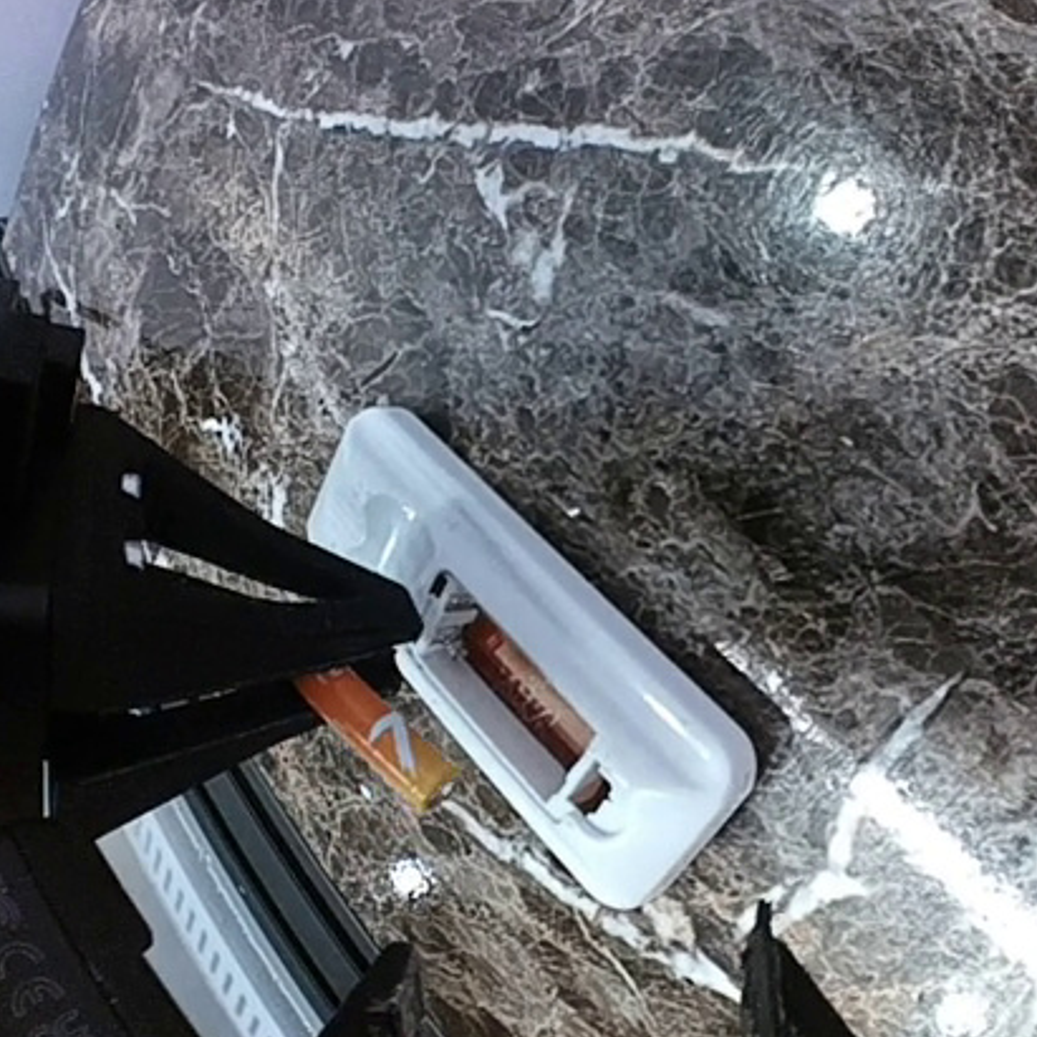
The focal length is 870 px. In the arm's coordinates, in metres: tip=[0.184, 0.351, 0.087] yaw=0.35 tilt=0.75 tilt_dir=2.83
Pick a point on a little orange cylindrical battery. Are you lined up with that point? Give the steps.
Little orange cylindrical battery: pixel (410, 765)
Going straight down, the gripper lands at: (826, 808)
Gap right in the image ≈ -0.055 m
Gap up in the image ≈ 0.013 m
Image right, in the arm's axes = (cos(yaw), sin(yaw)) = (cos(0.35), sin(0.35)) = (0.939, 0.343)
Image up, in the arm's axes = (-sin(yaw), cos(yaw)) = (-0.343, 0.939)
Move = gap right * image right + gap up * image up = -0.055 * (0.939, 0.343) + 0.013 * (-0.343, 0.939) = (-0.056, -0.007) m
Goal = tip + move = (0.184, 0.351) + (-0.056, -0.007) = (0.128, 0.344) m
Length of the move = sqrt((-0.056)^2 + (-0.007)^2) = 0.056 m
Lined up (within 0.02 m)? 0.056 >= 0.02, so no
